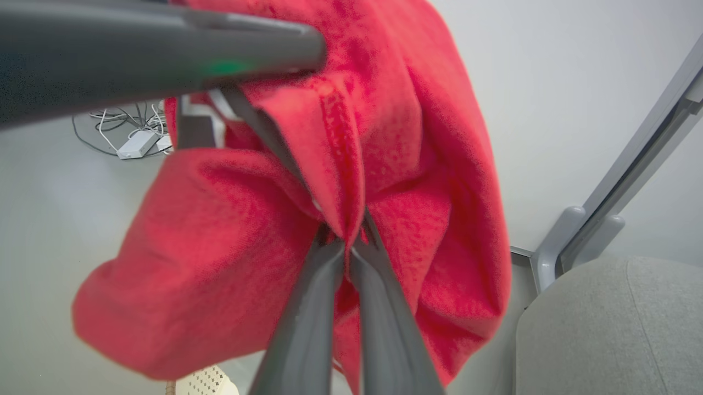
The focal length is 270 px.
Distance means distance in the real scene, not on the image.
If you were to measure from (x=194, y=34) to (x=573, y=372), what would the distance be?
44.2cm

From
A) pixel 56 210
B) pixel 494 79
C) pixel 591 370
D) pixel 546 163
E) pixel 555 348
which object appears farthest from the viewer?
pixel 56 210

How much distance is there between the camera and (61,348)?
1.659 feet

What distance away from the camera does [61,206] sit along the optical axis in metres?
0.811

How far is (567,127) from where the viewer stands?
0.482 metres

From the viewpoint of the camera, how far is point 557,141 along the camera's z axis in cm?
50.1

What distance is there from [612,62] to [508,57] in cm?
15.7

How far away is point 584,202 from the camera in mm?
549

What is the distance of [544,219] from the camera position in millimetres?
604

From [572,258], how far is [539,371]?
0.398 m

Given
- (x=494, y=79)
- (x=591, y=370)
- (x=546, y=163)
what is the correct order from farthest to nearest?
(x=546, y=163), (x=494, y=79), (x=591, y=370)

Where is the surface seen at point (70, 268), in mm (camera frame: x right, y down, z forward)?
(-712, 187, 645)

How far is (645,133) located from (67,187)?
1555 mm

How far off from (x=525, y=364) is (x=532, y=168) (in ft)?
1.205

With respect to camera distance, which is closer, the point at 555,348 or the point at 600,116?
the point at 555,348

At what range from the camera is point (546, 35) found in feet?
1.374

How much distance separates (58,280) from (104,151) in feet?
2.134

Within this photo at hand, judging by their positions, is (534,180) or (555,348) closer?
(555,348)

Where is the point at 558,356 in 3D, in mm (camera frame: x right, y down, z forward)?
(267, 206, 327)

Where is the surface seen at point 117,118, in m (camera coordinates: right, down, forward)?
(-1.134, -0.375, 1.265)

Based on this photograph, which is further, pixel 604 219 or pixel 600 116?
pixel 604 219

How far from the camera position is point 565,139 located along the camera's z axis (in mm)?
494

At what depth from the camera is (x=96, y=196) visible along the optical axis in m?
0.851
